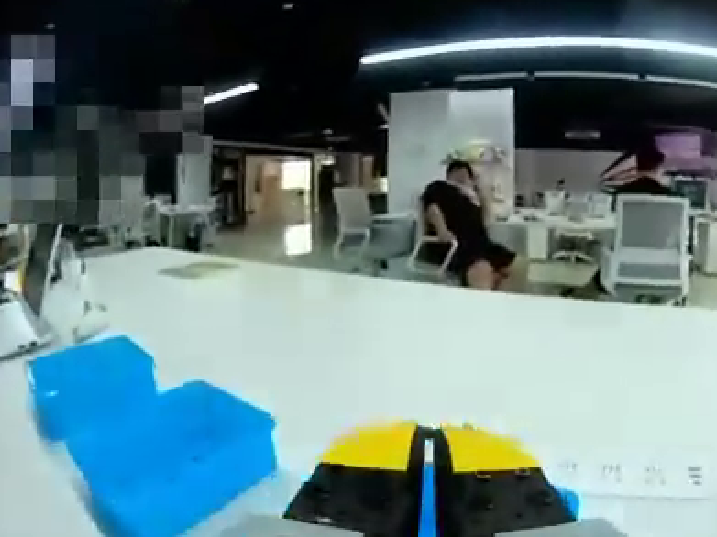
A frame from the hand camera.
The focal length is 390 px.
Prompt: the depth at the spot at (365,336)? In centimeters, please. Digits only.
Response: 65.2

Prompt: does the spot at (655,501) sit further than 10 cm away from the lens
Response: yes

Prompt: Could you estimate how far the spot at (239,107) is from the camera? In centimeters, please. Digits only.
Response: 447.4

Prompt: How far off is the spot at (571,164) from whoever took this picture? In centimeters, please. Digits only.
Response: 384.0

